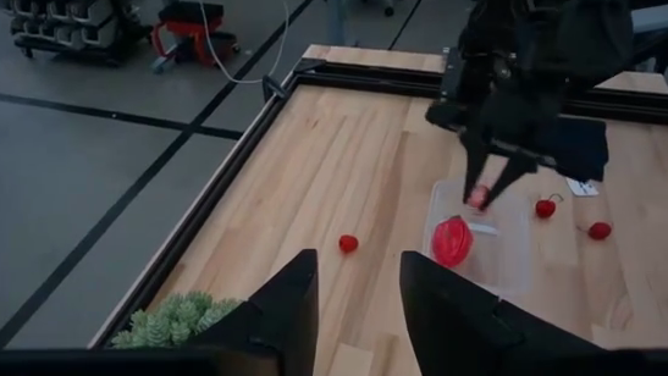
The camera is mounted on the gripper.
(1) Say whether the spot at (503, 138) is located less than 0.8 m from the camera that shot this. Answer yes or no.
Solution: Yes.
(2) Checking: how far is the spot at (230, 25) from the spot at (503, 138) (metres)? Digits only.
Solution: 3.38
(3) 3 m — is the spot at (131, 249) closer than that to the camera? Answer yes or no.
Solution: Yes.
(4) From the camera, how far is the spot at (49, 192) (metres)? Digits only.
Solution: 1.99
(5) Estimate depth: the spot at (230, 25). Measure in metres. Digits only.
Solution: 3.36
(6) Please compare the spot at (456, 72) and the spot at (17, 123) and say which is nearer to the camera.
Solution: spot at (456, 72)
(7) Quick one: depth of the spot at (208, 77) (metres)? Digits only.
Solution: 2.78
